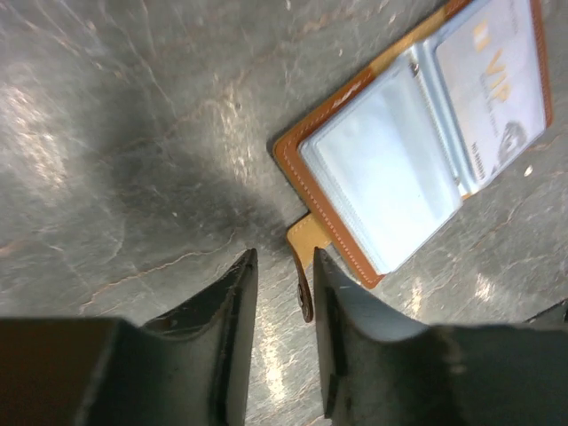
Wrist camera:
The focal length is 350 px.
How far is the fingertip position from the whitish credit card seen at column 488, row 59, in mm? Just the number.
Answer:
138
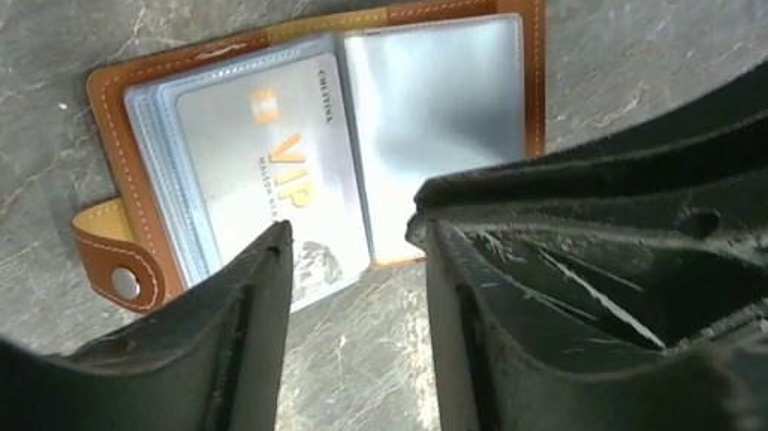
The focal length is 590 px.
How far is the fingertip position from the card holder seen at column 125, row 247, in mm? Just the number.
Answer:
69
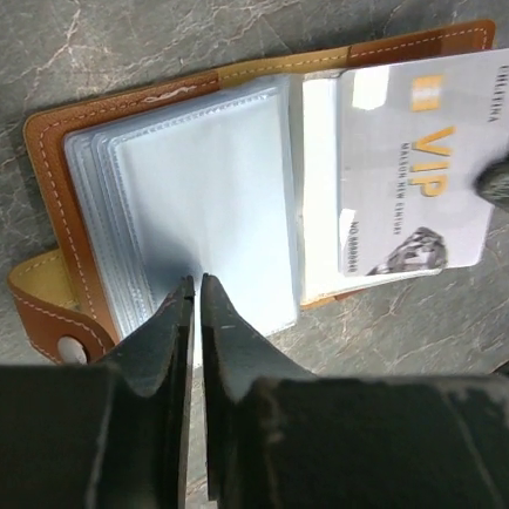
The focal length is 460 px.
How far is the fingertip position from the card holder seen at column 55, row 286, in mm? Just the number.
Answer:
43
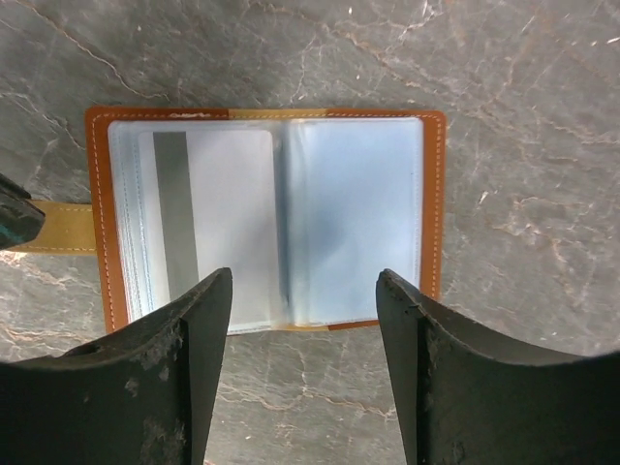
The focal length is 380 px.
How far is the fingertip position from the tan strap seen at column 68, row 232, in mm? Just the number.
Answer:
102
